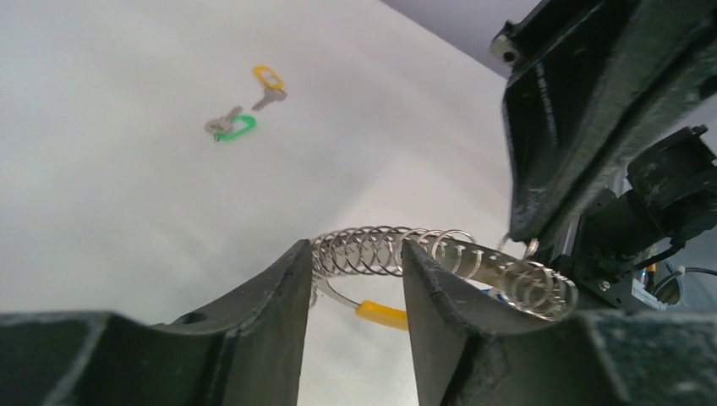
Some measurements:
Operator: Forward distance along the gripper's pointing direction, fingertips to the green key near column 233, row 128, in inches?
Robot: 9
Operator: What is the current distance between the fingertips and the orange key near column 267, row 78, in inches?
Robot: 14
Operator: Sideways, where's the green key near column 233, row 128 compared to the fingertips, in inches? Count right as positive.
Robot: -5
Operator: is the coil near column 380, row 251 on the gripper's right side
Robot: Yes
Operator: the depth at the coil near column 380, row 251, in inches?
Robot: 7
